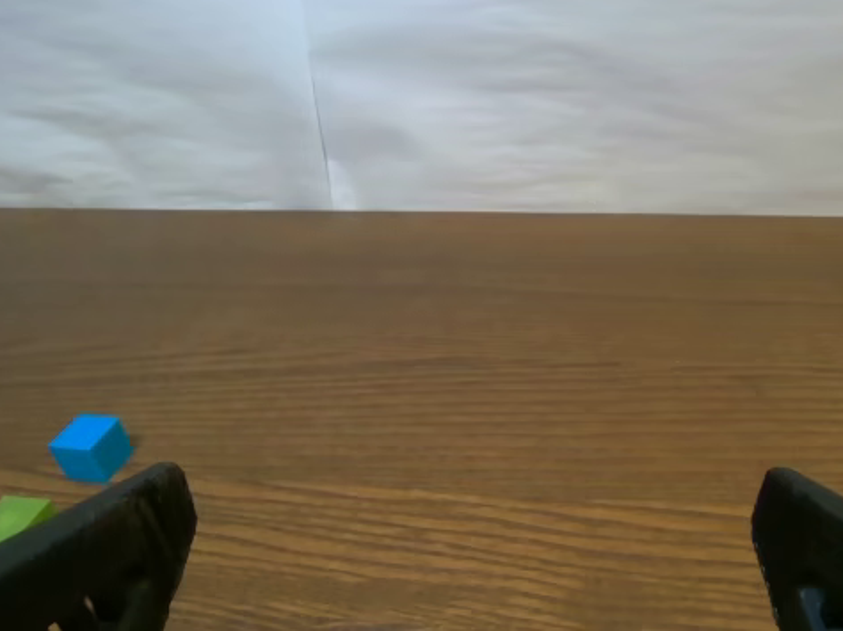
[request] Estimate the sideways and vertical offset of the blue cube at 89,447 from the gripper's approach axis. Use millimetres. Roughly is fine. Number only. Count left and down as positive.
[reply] (213, 141)
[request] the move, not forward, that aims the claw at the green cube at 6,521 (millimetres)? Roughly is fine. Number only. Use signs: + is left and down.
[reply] (222, 142)
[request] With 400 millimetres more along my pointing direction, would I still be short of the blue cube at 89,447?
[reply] no
